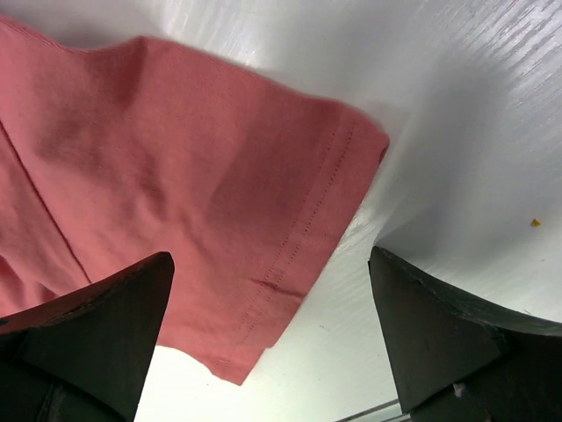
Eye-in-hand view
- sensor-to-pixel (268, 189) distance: 5.8 in
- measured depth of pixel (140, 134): 5.8 in
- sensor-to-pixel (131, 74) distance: 5.3 in
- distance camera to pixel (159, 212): 6.4 in
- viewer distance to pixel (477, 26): 3.9 in
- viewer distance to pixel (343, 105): 4.8 in
